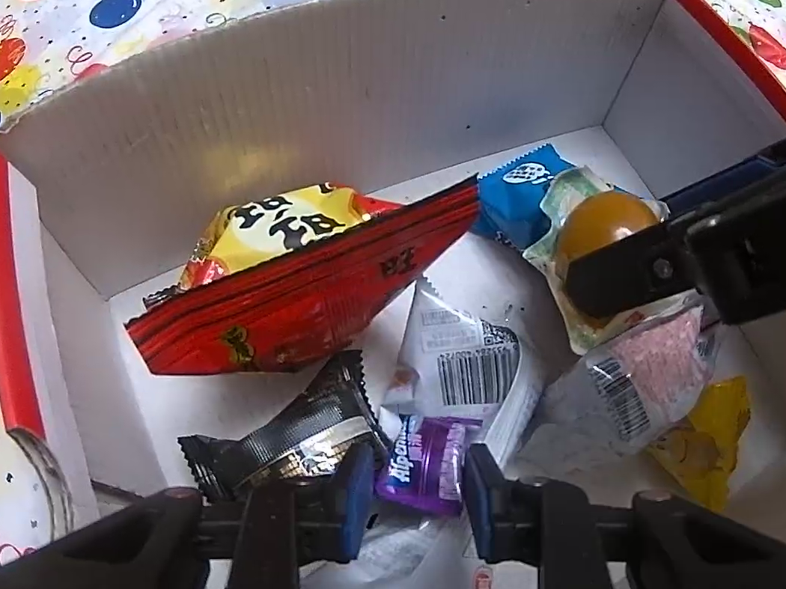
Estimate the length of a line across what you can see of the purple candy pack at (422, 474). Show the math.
Physical size ≈ 3.0 cm
Edge pixels: (414, 508), (437, 417)
Apparent size = √((437 - 414)² + (508 - 417)²) = 94 px
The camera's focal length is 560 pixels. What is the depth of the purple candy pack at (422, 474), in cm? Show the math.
Distance = focal length × physical size / apparent size = 560 × 3.0 / 94 = 17.9 cm
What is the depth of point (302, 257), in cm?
14.9
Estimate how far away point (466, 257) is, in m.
0.248
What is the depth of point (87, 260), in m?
0.191
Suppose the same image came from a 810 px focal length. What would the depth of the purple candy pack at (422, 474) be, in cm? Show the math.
Distance = focal length × physical size / apparent size = 810 × 3.0 / 94 = 25.9 cm
